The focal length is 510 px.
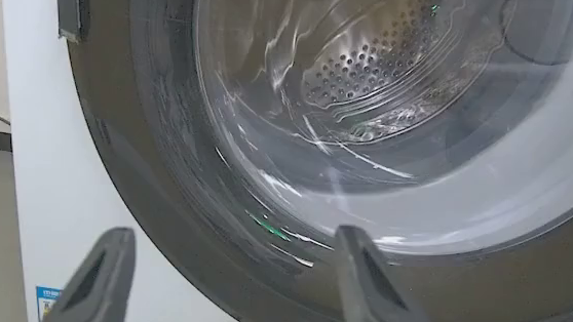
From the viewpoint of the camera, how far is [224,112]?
47.4cm

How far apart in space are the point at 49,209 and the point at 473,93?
0.435 m

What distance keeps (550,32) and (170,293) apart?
45.0 centimetres

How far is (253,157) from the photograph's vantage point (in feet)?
1.622

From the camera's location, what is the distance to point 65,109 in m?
0.444

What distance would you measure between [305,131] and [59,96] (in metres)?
0.235

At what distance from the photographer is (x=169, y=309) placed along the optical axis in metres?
0.562

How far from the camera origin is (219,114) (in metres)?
0.470

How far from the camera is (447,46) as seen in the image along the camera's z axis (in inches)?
19.55

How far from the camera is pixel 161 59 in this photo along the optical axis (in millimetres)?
412

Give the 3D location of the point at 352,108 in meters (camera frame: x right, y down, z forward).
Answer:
(0.063, -0.052, 0.520)

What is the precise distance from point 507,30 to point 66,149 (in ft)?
1.369

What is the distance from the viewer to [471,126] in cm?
50.2

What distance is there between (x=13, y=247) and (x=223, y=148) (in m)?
0.528

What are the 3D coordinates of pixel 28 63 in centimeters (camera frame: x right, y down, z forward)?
(-22.2, -8.4, 42.2)

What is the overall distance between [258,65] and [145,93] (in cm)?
11.6

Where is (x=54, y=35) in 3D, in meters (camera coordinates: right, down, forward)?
(-0.192, -0.104, 0.411)

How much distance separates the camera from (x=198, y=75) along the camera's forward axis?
0.444 m
